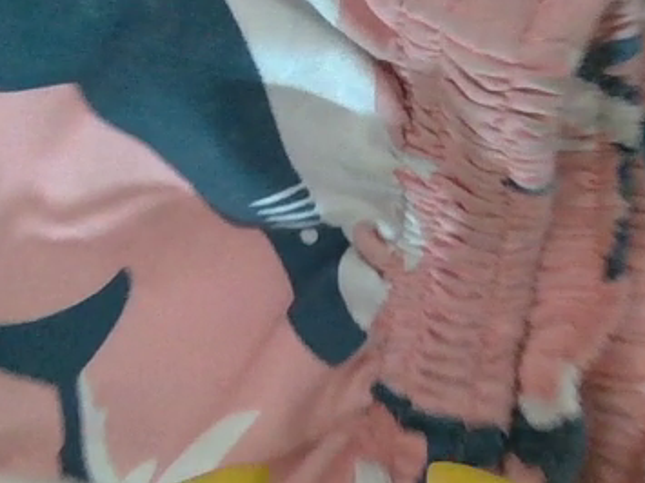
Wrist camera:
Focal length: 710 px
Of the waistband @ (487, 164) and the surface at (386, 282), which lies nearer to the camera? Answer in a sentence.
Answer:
Between the waistband @ (487, 164) and the surface at (386, 282), the one more in the foreground is the waistband @ (487, 164).
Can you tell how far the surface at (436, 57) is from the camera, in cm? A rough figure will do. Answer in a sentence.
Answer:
The surface at (436, 57) lies at roughly 10 cm from the camera.
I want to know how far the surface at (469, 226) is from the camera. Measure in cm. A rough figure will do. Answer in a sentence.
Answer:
The z-distance from the camera to the surface at (469, 226) is 12 cm.
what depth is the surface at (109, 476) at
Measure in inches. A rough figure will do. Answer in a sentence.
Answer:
Looking through the camera, the surface at (109, 476) is about 6 in away.
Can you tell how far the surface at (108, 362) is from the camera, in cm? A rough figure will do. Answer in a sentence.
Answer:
The surface at (108, 362) appears at a camera distance of 15 cm.
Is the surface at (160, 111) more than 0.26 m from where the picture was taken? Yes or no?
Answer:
No.
